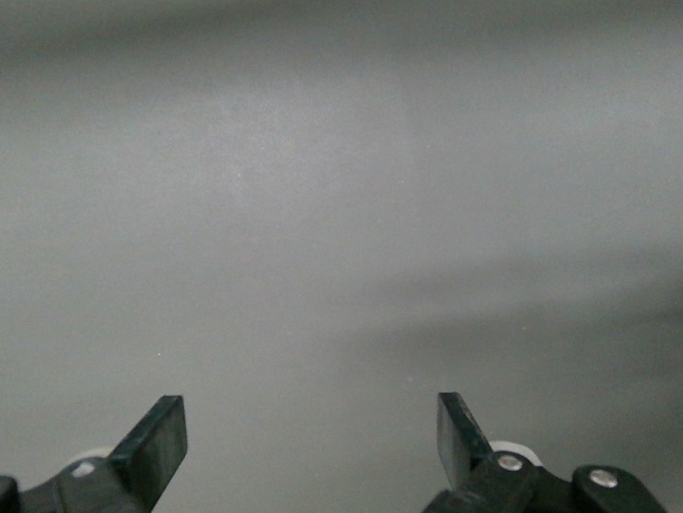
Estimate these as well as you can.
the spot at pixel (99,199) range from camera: 53 cm.
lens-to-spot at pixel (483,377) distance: 56 cm.
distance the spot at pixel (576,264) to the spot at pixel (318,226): 32 cm.
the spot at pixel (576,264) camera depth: 54 cm.
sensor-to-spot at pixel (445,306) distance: 54 cm.
